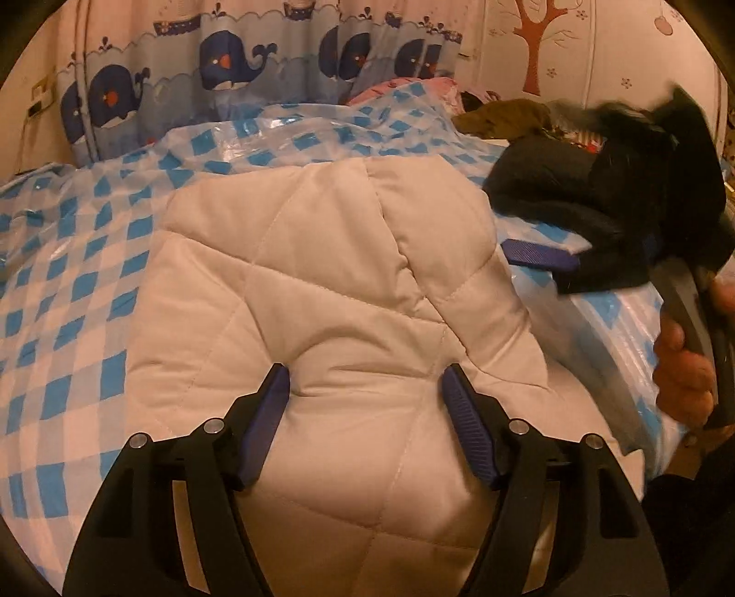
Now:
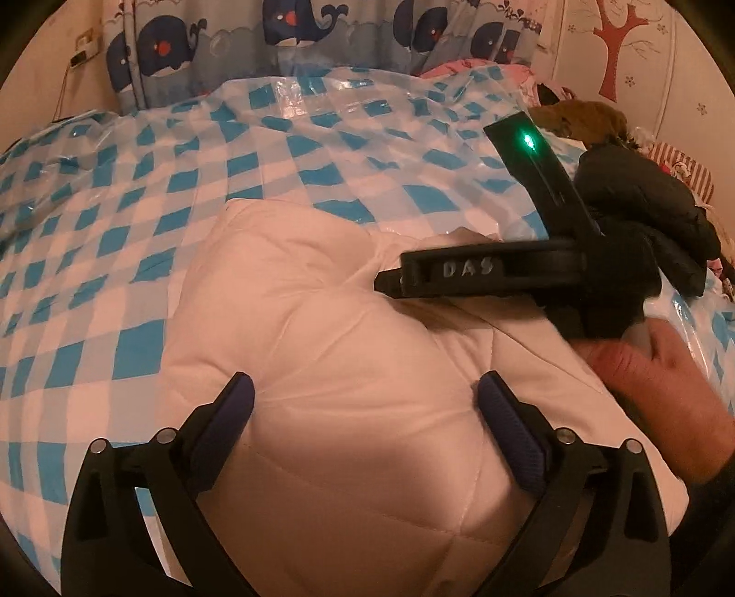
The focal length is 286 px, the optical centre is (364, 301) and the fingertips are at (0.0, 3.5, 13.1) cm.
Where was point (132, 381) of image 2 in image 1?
[109, 401]
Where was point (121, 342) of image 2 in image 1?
[104, 370]
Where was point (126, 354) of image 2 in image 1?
[109, 379]
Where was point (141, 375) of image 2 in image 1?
[115, 395]
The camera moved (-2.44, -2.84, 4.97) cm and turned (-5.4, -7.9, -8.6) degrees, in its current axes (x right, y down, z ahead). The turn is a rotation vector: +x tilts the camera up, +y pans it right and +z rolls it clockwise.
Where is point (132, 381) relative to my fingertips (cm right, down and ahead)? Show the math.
Same point in image 1: (109, 401)
Lens distortion: too large to triangulate
Depth by eye ≈ 16.6 cm
Right of the camera ≈ -18.8 cm
Down from the camera ≈ 6.5 cm
Offset = (right, down, depth) - fingertips = (-18.8, 6.5, 16.6) - (0.0, 3.5, 13.1) = (-18.8, 3.0, 3.5) cm
Would closing now pinch that exact spot? no
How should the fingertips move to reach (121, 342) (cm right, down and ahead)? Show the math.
Same point in image 1: (104, 370)
Lens distortion: too large to triangulate
Depth by eye ≈ 18.9 cm
Right of the camera ≈ -22.4 cm
Down from the camera ≈ 3.8 cm
Offset = (right, down, depth) - fingertips = (-22.4, 3.8, 18.9) - (0.0, 3.5, 13.1) = (-22.4, 0.3, 5.8) cm
Would closing now pinch that exact spot? no
